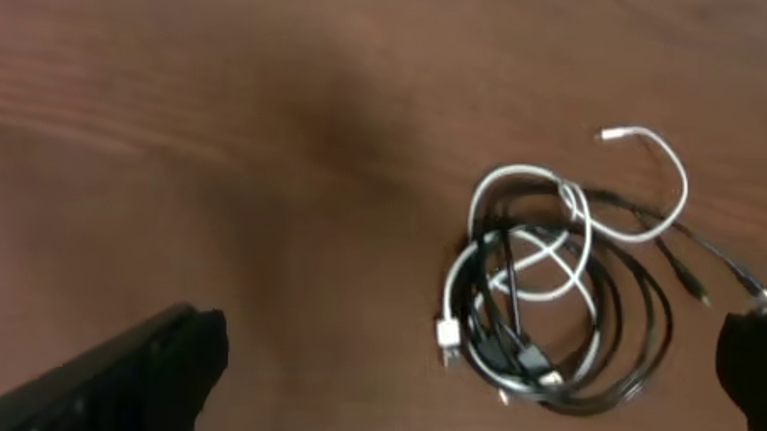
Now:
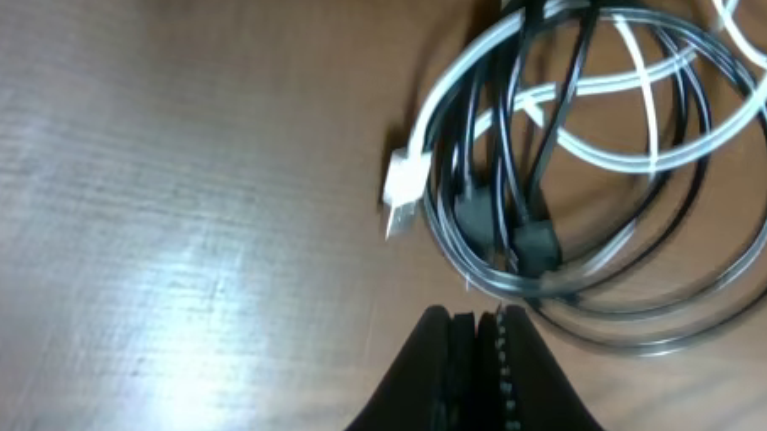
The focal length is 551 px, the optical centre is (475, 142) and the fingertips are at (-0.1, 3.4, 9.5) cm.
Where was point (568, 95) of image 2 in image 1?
[511, 272]
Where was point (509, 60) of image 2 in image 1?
[479, 268]
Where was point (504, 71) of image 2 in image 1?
[480, 274]
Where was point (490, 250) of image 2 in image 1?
[508, 373]
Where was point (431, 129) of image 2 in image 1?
[451, 302]
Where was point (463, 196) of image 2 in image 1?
[482, 341]
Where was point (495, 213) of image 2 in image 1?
[504, 350]
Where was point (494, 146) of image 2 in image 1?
[489, 311]
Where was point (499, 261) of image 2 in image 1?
[516, 379]
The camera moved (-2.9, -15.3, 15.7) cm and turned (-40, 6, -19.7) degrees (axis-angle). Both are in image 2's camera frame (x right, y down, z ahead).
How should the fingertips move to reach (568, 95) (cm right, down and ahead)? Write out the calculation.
Match in image 1: (511, 272)
Lens distortion: small
Corrected for the turn = (511, 272) rotated by (40, -6, 19.7) degrees = (475, -133)
Disparity in y = -133 - 95 = -228 px
Pixels from centre = -133 - 142 = -275 px
Depth = (focal length · move down - pixels from centre · move ahead) / disparity = (551 · (-15.3) - (-275) · 15.7) / (-228) = (-8430.3 - (-4317.5)) / (-228) = -4112.8 / (-228) = 18.0 cm
Right of the camera = (x - centre x) · depth / focal length = (568 - 475) · 18.0 / 551 = 3.0 cm
Down from the camera = (y - centre y) · depth / focal length = (95 - 142) · 18.0 / 551 = -1.5 cm
From the fingertips = (right, down, depth) - fingertips = (3.0, -1.5, 18.0) - (-0.1, 3.4, 9.5) = (3.1, -4.9, 8.5) cm
Between the fingers? no
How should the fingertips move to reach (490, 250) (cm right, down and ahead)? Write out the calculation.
Match in image 1: (508, 373)
Lens distortion: small
Corrected for the turn = (508, 373) rotated by (40, -6, 19.7) degrees = (438, -34)
Disparity in y = -34 - 250 = -284 px
Pixels from centre = -34 - 142 = -176 px
Depth = (focal length · move down - pixels from centre · move ahead) / disparity = (551 · (-15.3) - (-176) · 15.7) / (-284) = (-8430.3 - (-2763.2)) / (-284) = -5667.1 / (-284) = 20.0 cm
Right of the camera = (x - centre x) · depth / focal length = (490 - 475) · 20.0 / 551 = 0.5 cm
Down from the camera = (y - centre y) · depth / focal length = (250 - 142) · 20.0 / 551 = 3.9 cm
From the fingertips = (right, down, depth) - fingertips = (0.5, 3.9, 20.0) - (-0.1, 3.4, 9.5) = (0.6, 0.5, 10.5) cm
Between the fingers? no
